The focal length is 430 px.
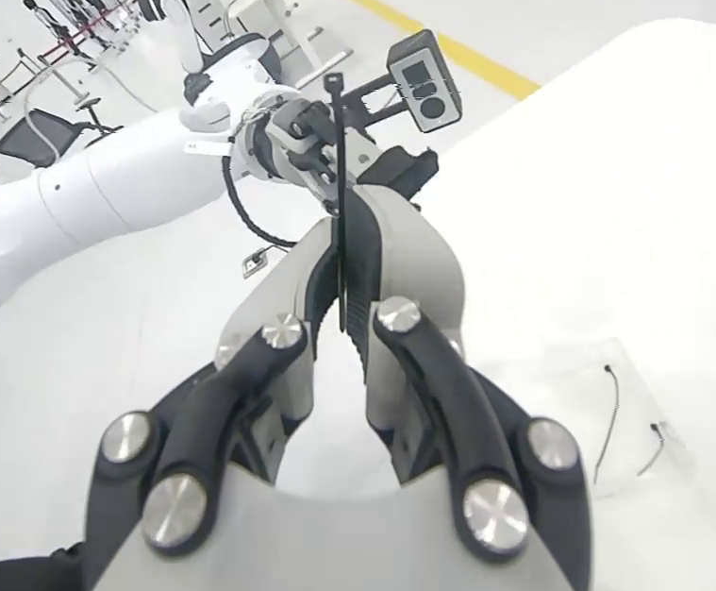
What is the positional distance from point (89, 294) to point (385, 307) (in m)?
2.705

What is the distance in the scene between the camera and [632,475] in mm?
336

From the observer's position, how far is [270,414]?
0.284ft

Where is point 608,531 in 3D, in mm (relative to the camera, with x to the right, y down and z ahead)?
(168, 152, 329)

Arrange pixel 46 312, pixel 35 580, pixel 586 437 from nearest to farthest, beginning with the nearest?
pixel 586 437 → pixel 35 580 → pixel 46 312

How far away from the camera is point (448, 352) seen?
84 mm

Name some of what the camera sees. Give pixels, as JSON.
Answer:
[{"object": "zip tie", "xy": [340, 174]}]

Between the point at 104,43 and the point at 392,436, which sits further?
the point at 104,43

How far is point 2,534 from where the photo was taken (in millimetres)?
1638

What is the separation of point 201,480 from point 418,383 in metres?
0.039

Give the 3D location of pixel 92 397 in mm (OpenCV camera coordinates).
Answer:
(-1107, 404, 1810)

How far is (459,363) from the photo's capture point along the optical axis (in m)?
0.083

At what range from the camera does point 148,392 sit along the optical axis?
1660 mm

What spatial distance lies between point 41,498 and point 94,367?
489 mm

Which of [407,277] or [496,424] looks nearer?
[496,424]

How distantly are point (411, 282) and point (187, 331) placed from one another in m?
1.801

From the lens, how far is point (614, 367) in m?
0.370

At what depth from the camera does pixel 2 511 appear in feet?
5.611
